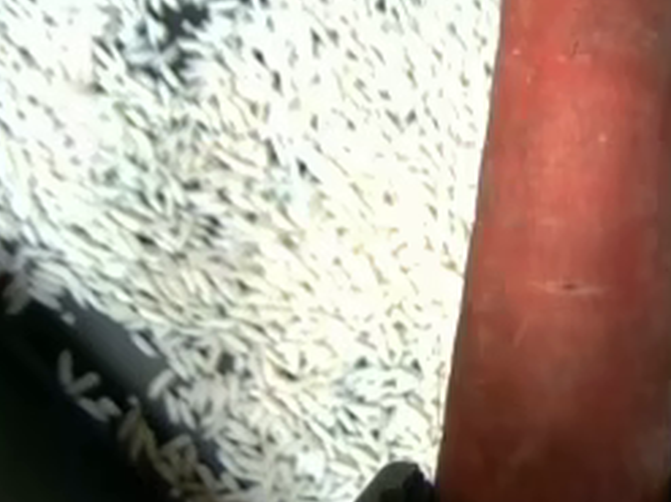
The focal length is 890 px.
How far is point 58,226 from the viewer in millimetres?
185

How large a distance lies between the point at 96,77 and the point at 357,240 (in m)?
0.060

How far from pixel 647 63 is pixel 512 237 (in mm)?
23

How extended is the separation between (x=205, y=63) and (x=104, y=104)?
2.1 cm

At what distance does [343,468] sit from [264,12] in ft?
0.296

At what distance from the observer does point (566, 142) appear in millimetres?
83

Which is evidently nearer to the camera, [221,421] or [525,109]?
[525,109]

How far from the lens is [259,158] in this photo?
178 millimetres

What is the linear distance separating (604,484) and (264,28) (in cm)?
12.6

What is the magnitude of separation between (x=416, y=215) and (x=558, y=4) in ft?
0.289

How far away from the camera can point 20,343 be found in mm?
187

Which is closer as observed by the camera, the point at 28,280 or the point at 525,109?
the point at 525,109

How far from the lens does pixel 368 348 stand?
0.176 meters

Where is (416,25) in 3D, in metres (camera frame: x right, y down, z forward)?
(0.016, -0.044, 0.173)

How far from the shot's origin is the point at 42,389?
0.187 m

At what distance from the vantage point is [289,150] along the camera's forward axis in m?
0.177

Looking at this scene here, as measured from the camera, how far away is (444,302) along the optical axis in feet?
0.567

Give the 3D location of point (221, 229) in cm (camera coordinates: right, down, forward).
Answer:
(-2.1, -0.4, 18.0)

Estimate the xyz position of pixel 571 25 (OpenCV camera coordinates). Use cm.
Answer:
(2.4, -2.3, 8.6)

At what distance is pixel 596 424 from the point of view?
0.251ft

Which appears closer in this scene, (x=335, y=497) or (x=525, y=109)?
(x=525, y=109)
